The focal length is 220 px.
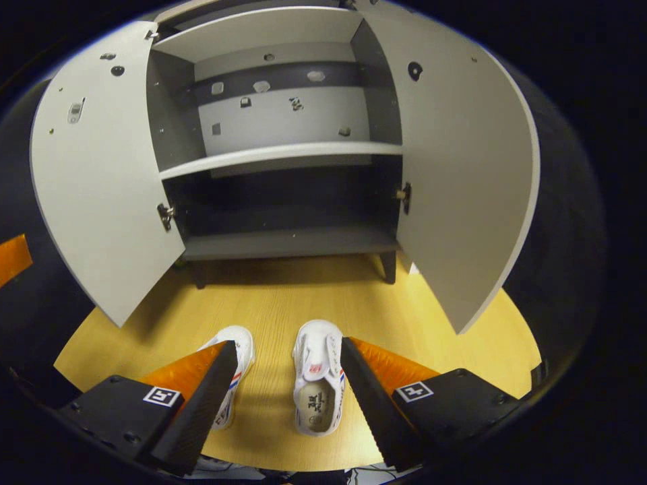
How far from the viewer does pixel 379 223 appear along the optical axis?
49.5 centimetres

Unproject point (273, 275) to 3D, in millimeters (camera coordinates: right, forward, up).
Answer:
(-126, 524, -94)

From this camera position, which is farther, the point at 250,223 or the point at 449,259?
the point at 250,223

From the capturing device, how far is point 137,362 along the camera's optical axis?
23.8cm

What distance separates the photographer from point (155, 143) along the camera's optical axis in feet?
0.943

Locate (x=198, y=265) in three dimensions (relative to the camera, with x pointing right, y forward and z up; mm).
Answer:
(-306, 459, -65)

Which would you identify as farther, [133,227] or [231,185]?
[231,185]

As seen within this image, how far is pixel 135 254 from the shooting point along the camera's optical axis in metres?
0.249

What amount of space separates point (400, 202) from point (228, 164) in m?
0.319

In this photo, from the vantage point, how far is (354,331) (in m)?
0.371

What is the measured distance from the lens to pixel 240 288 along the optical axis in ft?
1.562

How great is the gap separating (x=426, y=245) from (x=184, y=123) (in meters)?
0.626

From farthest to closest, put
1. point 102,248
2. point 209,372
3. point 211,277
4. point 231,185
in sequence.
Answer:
point 231,185 → point 211,277 → point 102,248 → point 209,372

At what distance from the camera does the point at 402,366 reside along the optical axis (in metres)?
0.096

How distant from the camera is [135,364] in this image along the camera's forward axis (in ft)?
0.763

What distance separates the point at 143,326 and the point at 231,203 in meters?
0.499

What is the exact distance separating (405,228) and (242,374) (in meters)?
0.392

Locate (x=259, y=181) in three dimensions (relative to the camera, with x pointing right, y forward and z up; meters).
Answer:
(-0.191, 0.618, 0.217)

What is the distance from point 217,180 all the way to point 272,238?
34.6 cm

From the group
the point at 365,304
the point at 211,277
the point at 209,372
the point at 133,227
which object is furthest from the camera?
the point at 211,277

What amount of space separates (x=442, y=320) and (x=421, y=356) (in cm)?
10.9

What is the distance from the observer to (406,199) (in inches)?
13.74

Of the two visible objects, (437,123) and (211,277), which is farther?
(211,277)
